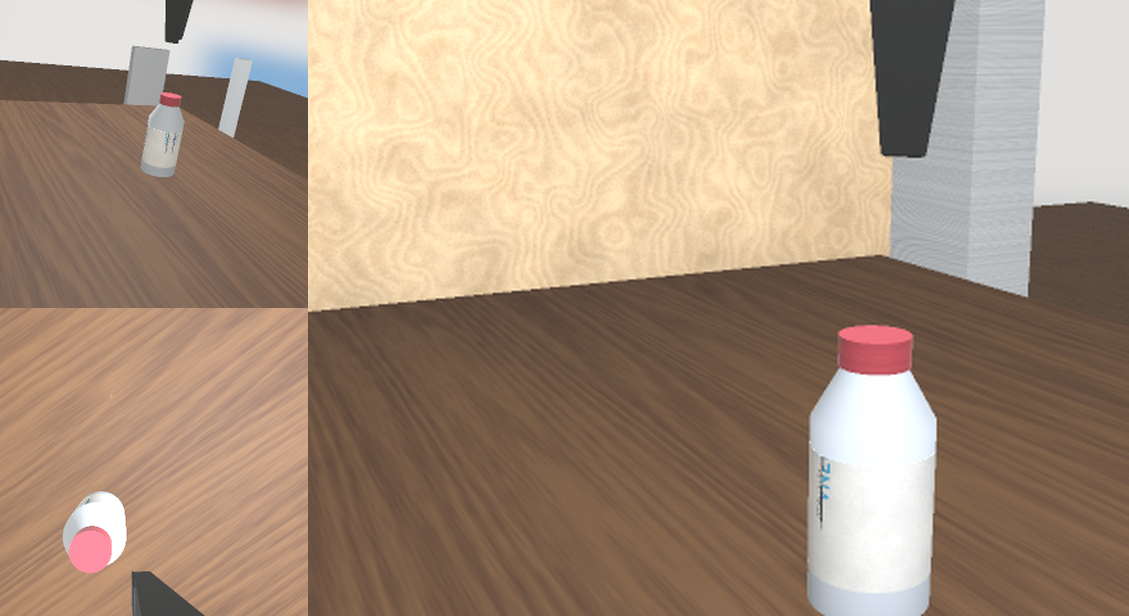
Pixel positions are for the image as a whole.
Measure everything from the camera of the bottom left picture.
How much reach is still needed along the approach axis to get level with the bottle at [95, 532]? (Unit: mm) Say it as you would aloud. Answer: Seventy-five millimetres.
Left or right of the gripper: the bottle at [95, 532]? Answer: Right.
